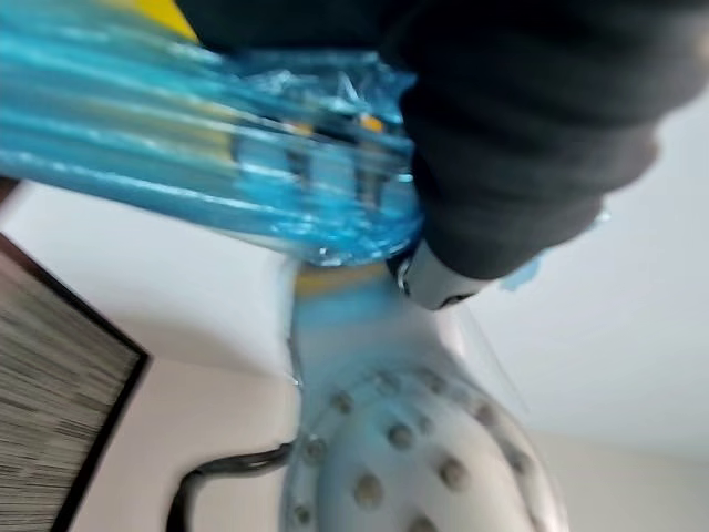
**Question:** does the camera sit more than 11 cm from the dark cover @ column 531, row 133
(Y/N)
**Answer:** N

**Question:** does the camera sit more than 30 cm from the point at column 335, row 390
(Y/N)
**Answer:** N

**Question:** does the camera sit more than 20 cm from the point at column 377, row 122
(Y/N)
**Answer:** N

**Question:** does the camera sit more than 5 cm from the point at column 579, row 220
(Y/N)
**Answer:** Y

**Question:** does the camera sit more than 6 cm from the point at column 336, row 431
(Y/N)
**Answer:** Y

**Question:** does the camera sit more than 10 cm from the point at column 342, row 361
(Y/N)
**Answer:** Y

